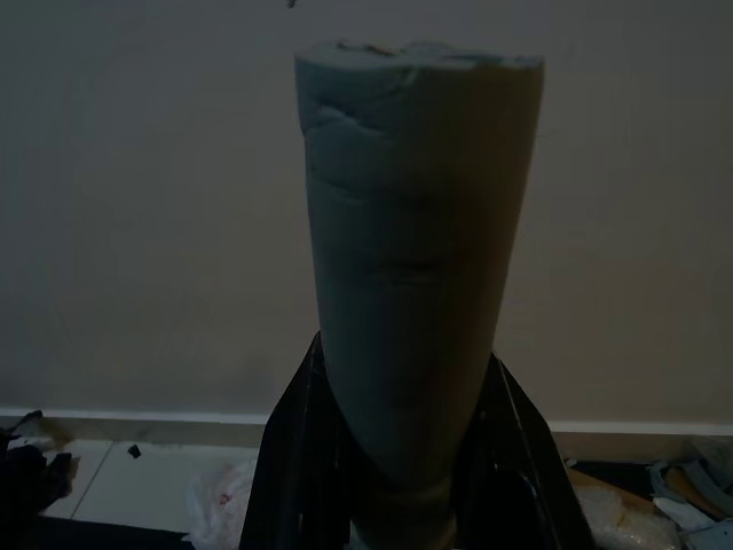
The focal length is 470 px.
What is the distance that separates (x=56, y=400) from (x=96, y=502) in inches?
7.23

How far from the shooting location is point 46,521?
0.752 metres

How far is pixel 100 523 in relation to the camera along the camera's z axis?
2.400 ft

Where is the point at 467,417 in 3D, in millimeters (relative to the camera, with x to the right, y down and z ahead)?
(15, 21, 68)

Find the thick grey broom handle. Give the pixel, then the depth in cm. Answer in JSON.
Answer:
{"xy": [407, 288], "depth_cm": 5.7}

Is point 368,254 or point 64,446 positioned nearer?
point 368,254

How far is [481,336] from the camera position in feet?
0.202

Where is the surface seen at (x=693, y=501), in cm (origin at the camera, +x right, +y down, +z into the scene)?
(41.1, 28.8, 58.6)

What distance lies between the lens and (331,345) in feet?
0.211

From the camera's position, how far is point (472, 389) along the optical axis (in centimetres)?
6.6

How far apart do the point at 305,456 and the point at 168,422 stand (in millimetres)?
799

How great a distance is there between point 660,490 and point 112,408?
831mm

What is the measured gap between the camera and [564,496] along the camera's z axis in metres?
0.061

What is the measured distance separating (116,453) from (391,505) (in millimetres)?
905

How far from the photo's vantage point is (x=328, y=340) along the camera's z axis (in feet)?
0.212

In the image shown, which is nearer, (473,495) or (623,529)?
(473,495)

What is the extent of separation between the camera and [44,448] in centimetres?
82.9

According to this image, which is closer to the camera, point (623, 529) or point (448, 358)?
point (448, 358)
